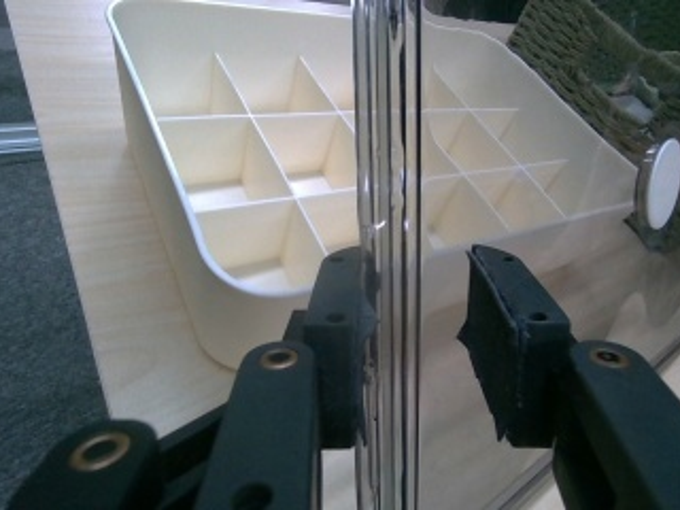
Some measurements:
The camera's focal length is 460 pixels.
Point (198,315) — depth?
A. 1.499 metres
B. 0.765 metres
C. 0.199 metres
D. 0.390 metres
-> C.
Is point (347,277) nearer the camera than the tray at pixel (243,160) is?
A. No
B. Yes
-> B.
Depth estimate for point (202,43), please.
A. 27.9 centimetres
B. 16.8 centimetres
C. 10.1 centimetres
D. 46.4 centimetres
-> A.
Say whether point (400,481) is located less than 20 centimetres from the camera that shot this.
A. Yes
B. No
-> A.
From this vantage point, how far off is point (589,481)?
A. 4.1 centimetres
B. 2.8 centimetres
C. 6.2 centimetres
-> C.
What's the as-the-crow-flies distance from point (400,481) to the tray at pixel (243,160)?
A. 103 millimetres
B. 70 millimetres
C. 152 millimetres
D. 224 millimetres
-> D.
